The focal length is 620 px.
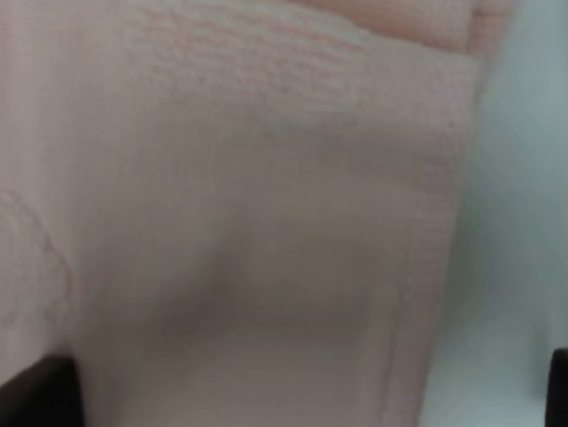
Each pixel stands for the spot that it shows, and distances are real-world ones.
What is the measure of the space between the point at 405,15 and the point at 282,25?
0.070ft

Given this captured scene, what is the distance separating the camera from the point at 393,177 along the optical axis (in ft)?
0.35

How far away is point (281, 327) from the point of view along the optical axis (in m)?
0.12

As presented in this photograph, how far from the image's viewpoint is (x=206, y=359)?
0.12m

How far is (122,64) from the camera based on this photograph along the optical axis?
0.10 m

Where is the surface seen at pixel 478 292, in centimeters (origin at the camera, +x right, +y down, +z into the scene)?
(4.0, 1.6, 12.7)

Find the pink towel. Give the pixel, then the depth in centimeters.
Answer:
(243,206), 11.0 centimeters

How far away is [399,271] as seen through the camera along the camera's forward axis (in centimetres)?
11.2

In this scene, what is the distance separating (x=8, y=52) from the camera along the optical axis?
0.349 ft

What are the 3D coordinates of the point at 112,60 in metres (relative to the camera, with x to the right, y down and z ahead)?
(-0.028, -0.025, 0.105)

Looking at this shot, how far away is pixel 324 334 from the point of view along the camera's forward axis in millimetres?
115

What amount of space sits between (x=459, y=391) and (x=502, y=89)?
0.209 feet

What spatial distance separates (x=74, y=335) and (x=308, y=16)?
7.1cm

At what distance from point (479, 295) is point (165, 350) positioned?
64 mm

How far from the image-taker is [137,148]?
108mm
